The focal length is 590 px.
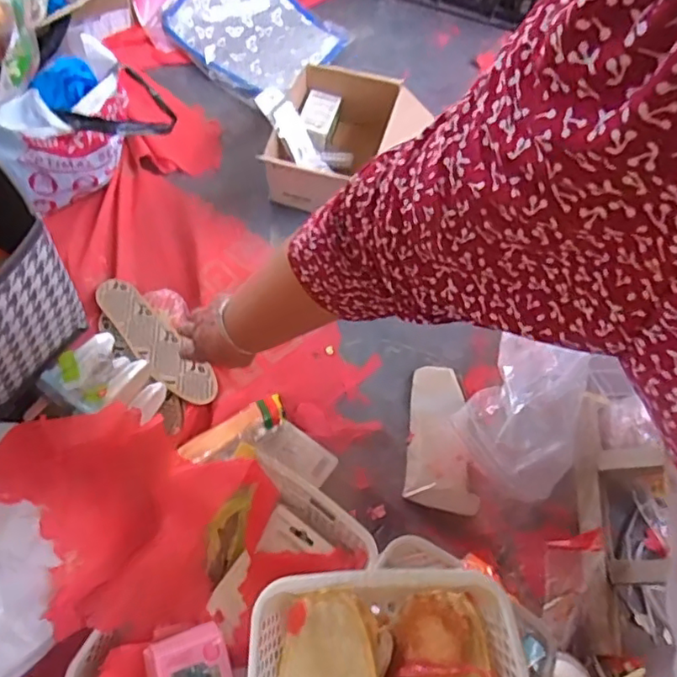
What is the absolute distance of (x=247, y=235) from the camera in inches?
33.86

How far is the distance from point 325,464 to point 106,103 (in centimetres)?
56.5

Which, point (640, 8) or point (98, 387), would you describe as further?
point (98, 387)

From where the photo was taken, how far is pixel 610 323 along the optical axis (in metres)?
0.28

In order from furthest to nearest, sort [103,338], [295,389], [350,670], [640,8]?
[295,389]
[103,338]
[350,670]
[640,8]

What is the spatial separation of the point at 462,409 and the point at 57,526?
45.4cm

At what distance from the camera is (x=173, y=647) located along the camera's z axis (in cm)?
49.4

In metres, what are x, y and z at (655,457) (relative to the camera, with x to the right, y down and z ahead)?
(0.349, 0.135, 0.684)

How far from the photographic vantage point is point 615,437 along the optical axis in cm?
74.7

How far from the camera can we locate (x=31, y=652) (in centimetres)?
52.5

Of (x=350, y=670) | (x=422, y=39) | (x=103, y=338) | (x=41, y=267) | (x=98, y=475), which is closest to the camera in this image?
(x=350, y=670)

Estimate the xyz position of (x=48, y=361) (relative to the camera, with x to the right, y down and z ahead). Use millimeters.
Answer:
(-326, 26, 629)

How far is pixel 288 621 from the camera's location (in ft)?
1.53

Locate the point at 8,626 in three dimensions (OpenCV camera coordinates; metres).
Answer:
(-0.304, 0.266, 0.504)

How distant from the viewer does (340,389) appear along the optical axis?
75.9cm

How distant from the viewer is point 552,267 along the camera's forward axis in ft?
0.95

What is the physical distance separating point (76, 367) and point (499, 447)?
1.621 ft

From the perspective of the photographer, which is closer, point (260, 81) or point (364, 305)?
point (364, 305)

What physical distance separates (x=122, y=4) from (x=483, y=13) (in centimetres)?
61.7

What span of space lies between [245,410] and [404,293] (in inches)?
15.24

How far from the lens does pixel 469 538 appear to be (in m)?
0.68

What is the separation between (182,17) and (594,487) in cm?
95.9

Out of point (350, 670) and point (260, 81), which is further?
point (260, 81)
